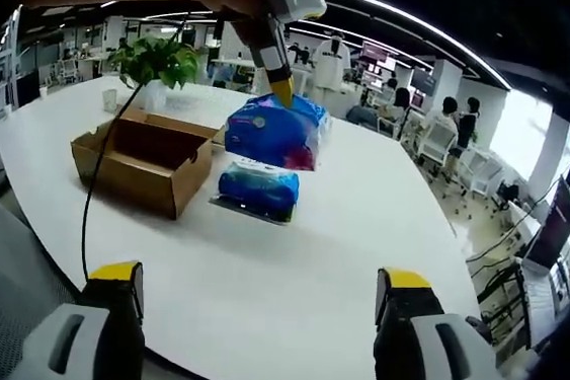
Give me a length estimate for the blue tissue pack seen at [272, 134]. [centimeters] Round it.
It's about 12 cm long.
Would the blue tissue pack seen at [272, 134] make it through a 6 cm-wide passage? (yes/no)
No.
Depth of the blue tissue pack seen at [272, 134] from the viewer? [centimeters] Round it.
It's 28 cm away.
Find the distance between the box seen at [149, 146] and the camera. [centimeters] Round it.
I'd say 46 cm.
